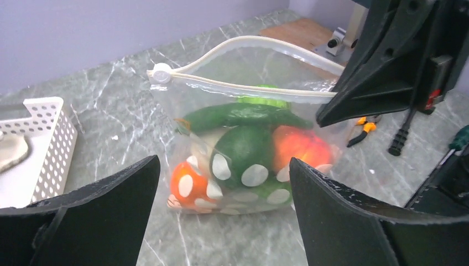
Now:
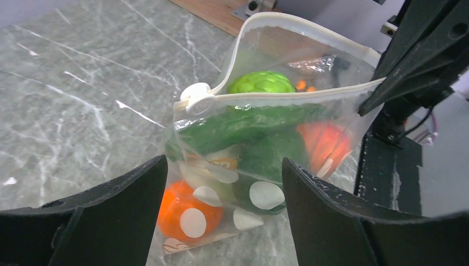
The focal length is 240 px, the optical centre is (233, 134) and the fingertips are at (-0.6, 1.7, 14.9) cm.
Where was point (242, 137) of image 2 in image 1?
[219, 122]
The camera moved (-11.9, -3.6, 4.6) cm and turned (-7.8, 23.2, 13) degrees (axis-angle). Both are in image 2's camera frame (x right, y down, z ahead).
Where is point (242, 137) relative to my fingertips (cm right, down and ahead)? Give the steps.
Match in image 1: (219, 122)
Lens distortion: small
Without the rotation = (219, 122) rotated by (7.8, -23.2, -13) degrees = (106, 101)
Shift in x = 106 - 242 = -136 px
Pixels from centre = 106 - 233 = -127 px
Depth = (focal length * move right - pixels from centre * move ahead) / shift = (240 * (-11.9) - (-127) * 4.6) / (-136) = (-2856 - (-584.2)) / (-136) = -2271.8 / (-136) = 16.7 cm
Right of the camera = (x - centre x) * depth / focal length = (242 - 233) * 16.7 / 240 = 0.6 cm
Down from the camera = (y - centre y) * depth / focal length = (137 - 134) * 16.7 / 240 = 0.2 cm
From the fingertips = (right, down, depth) - fingertips = (0.6, 0.2, 16.7) - (-0.6, 1.7, 14.9) = (1.2, -1.5, 1.8) cm
Between the fingers? no
